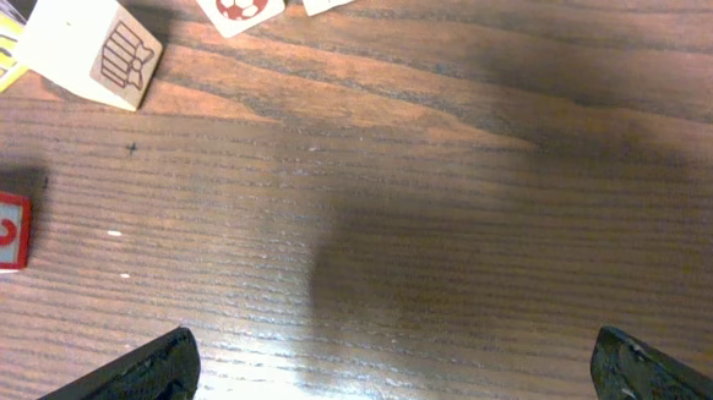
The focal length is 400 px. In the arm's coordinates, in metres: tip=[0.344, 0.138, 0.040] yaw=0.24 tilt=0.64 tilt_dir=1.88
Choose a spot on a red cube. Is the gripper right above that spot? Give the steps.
Red cube: at (17, 212)
Spot straight below the gripper: (395, 344)
Gap right in the picture ≈ -0.146 m
Gap up in the picture ≈ 0.047 m
Picture right, in the arm's axes = (cos(yaw), sin(yaw)) = (cos(0.24), sin(0.24)) = (0.971, 0.238)
Picture up, in the arm's axes = (-sin(yaw), cos(yaw)) = (-0.238, 0.971)
Move = gap right × picture right + gap up × picture up = -0.146 × (0.971, 0.238) + 0.047 × (-0.238, 0.971) = (-0.153, 0.011) m
New position = tip + move = (0.344, 0.138) + (-0.153, 0.011) = (0.191, 0.149) m
Distance to move = √((-0.153)² + 0.011²) = 0.153 m
Lined up (within 0.02 m)? 0.153 ≥ 0.02, so no
